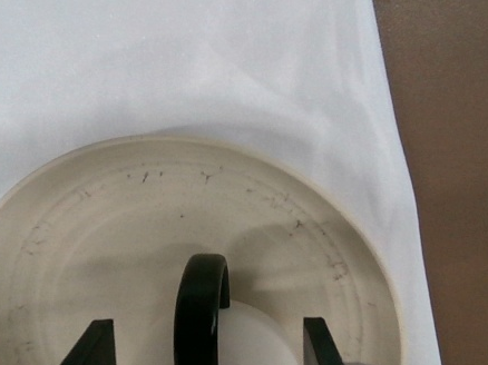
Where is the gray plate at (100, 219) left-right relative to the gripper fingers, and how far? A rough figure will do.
For the gray plate at (100, 219): 6 cm to the left.
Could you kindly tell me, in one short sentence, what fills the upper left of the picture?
It is a smooth white cloth.
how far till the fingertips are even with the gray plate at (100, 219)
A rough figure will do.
About 6 cm, forward only.
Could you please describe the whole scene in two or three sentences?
A large cream-coloured plate with dark marks around its rim rests on a white cloth, with a plain brown surface visible along the right side. Black parts, some of which look like gripper fingers, reach in at the bottom, near a smooth, rounded white object.
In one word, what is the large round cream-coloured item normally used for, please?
Serving
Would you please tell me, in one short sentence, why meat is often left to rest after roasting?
Resting helps the meat keep its juices when it is cut.
